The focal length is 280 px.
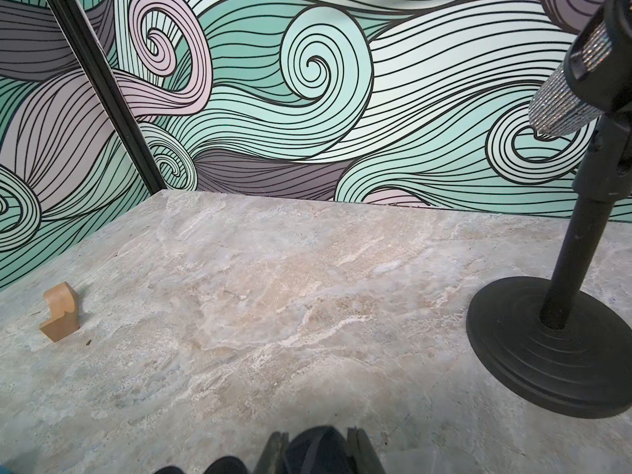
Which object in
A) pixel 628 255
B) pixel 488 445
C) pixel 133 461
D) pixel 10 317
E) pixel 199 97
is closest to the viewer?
pixel 488 445

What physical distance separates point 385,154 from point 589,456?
1.088 ft

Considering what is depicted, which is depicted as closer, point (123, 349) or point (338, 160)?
point (123, 349)

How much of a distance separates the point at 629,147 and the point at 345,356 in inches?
7.88

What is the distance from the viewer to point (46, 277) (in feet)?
1.161

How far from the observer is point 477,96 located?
327 mm

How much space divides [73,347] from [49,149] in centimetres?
37.9

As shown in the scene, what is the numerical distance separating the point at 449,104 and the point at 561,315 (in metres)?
0.250

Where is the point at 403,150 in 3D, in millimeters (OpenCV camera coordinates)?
(121, -111, 382)

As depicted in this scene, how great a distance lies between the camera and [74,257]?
0.373 meters

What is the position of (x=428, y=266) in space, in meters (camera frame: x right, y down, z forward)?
(0.112, 0.027, 0.275)

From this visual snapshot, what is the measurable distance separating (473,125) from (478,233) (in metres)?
0.136

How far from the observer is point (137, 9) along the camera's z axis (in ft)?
1.329

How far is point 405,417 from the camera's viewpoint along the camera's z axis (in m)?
0.188

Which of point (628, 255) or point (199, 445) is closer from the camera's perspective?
point (199, 445)

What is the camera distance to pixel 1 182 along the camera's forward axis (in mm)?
426

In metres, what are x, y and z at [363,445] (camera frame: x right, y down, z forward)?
(0.012, 0.051, 0.072)

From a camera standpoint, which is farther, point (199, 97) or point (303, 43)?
point (199, 97)

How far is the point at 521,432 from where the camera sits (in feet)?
0.567

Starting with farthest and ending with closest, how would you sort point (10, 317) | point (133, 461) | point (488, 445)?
point (10, 317), point (133, 461), point (488, 445)

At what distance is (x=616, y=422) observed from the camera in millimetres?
168

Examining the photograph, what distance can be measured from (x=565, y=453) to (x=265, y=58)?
0.469 m

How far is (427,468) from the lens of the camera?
0.552 ft
